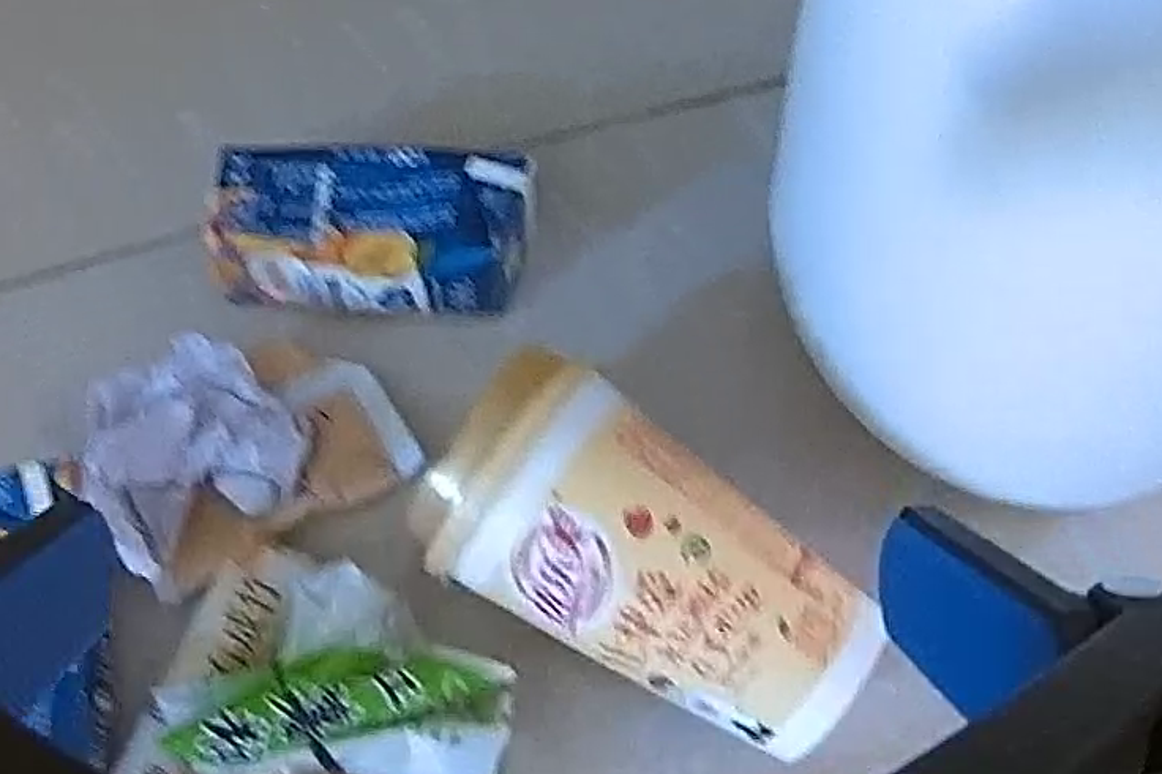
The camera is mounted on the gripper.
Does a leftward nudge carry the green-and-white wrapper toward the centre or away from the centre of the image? away from the centre
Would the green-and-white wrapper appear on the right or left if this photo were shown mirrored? right
